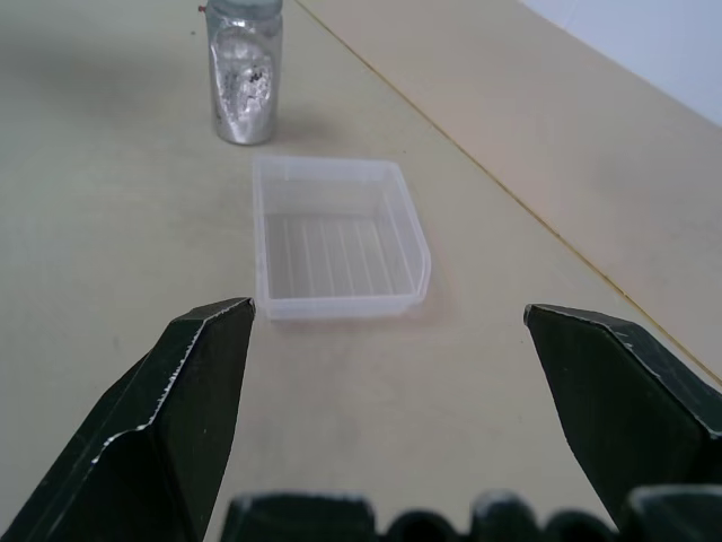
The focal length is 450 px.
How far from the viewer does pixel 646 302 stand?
34.2 centimetres

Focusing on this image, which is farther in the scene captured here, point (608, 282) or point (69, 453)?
point (608, 282)

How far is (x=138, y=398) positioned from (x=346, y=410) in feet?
0.611

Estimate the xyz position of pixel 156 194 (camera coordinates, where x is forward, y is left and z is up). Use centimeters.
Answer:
(30.8, 13.9, 5.2)

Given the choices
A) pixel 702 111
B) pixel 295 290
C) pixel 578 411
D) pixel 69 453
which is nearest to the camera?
pixel 69 453

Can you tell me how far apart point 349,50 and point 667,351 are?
50.8cm

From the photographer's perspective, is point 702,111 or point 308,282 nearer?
point 308,282

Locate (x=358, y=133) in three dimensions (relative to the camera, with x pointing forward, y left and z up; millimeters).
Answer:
(403, -2, 122)

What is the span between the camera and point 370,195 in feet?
1.049

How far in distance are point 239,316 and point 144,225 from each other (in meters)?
0.230

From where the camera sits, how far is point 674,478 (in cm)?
6.0

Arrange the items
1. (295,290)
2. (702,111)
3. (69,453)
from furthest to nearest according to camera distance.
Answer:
(702,111)
(295,290)
(69,453)

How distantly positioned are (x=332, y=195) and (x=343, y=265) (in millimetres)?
53

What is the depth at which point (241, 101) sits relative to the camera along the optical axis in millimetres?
329

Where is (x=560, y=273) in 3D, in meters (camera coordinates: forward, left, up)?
(0.341, -0.157, -0.003)

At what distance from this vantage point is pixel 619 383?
70mm

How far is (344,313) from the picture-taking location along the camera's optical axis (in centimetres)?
27.0

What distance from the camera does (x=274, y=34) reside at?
0.988 feet

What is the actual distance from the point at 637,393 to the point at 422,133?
389mm

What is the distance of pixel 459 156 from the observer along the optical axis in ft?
1.362

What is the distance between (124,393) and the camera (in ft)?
0.203

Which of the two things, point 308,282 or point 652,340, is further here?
point 308,282

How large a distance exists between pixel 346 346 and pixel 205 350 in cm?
19.3
